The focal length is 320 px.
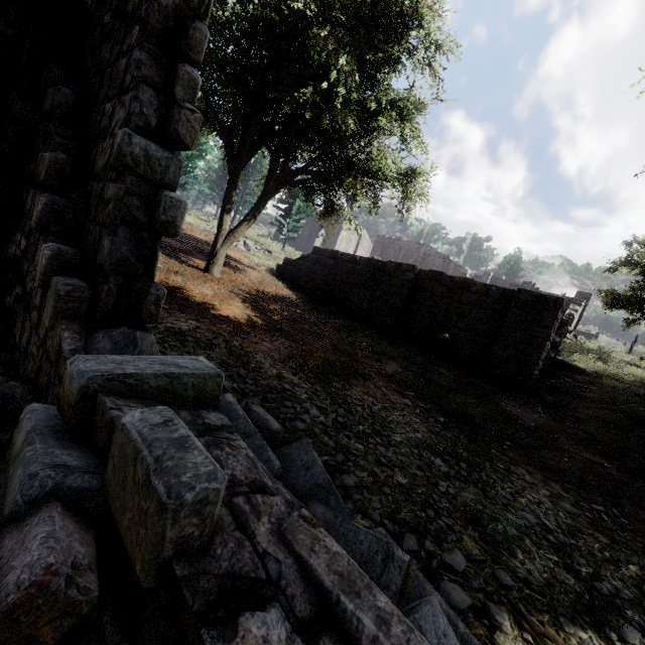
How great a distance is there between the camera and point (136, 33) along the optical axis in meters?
3.03

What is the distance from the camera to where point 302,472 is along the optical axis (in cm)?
335

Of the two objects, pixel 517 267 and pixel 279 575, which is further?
pixel 517 267

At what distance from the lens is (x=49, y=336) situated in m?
2.62

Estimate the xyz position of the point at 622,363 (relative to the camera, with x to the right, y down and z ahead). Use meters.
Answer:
(18.11, 2.47, 19.48)

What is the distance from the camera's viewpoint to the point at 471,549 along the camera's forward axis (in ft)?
11.1

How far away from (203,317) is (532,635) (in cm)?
664

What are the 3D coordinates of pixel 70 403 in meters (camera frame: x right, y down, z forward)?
(-1.35, 0.43, 1.73)

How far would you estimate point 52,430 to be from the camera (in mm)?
1672

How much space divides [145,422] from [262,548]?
679mm

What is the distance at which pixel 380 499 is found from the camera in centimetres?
367

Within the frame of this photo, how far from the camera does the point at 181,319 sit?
6.36 m

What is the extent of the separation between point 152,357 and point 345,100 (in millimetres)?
9956

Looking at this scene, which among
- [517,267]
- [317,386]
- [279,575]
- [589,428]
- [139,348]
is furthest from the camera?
[517,267]

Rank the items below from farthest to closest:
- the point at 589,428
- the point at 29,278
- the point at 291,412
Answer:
1. the point at 589,428
2. the point at 291,412
3. the point at 29,278

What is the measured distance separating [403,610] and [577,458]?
6.42 meters

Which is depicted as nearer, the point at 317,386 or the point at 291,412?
the point at 291,412

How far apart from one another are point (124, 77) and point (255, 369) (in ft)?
13.8

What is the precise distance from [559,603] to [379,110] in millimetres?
11320

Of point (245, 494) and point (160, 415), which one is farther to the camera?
point (245, 494)

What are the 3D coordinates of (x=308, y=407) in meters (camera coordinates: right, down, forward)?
(-0.22, 1.36, 5.17)

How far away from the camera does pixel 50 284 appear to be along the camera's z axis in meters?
2.70

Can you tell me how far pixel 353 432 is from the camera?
4.88 meters
